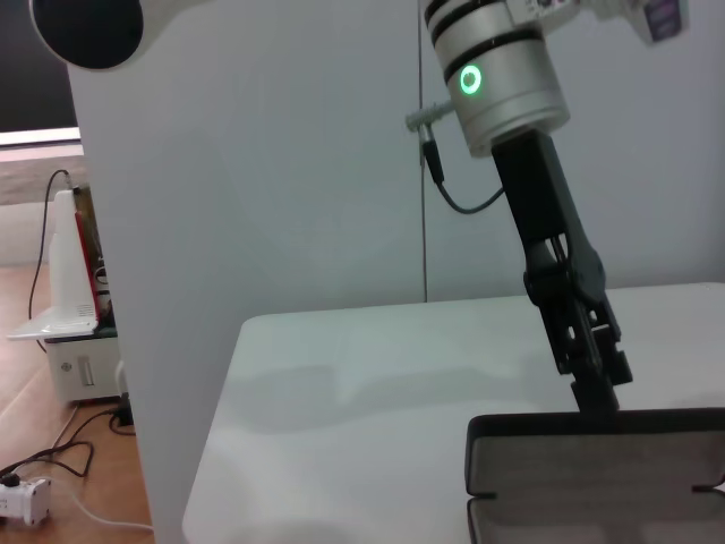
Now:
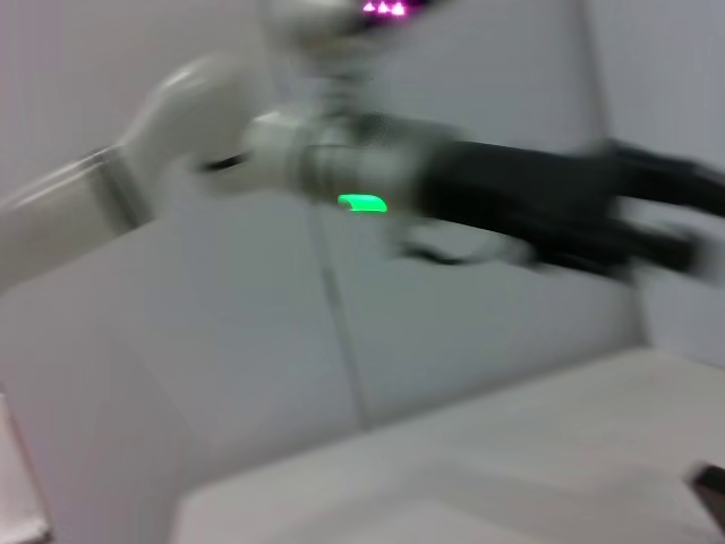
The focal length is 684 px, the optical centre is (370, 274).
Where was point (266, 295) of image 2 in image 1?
[339, 136]
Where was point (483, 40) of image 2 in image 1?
out of view
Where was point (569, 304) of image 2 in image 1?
[640, 211]
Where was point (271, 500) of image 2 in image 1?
[308, 331]
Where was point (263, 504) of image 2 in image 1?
[300, 334]
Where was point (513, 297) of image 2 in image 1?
[585, 192]
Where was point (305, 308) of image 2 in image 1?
[374, 158]
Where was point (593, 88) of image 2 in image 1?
out of view
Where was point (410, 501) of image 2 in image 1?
[441, 361]
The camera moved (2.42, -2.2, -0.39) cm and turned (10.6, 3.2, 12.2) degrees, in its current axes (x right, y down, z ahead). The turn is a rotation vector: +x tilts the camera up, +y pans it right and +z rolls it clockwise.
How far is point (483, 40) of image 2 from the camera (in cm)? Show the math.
In image 1: out of view, so can't triangulate
Depth by eye ≈ 87.5 cm
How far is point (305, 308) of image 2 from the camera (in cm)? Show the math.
In image 1: (374, 158)
Lens distortion: small
Without the rotation = (374, 158) rotated by (-10.6, -3.2, -12.2) degrees = (325, 290)
Disparity in x = 325 - 305 = 20 px
Pixels from centre = 325 - 370 = -45 px
Depth = (focal length · move right - pixels from centre · move ahead) / disparity = (684 · 2.42 - (-45) · (-0.39)) / 20 = (1655.28 - 17.55) / 20 = 1637.73 / 20 = 81.9 cm
